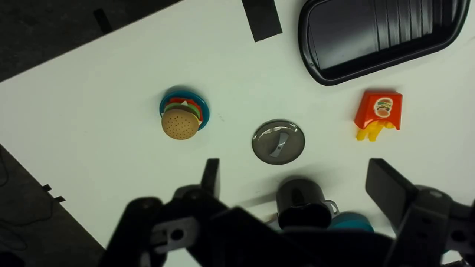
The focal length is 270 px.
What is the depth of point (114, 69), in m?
0.512
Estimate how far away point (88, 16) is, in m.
1.172
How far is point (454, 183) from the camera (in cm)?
64.2
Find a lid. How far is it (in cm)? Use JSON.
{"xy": [279, 138], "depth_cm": 57.5}
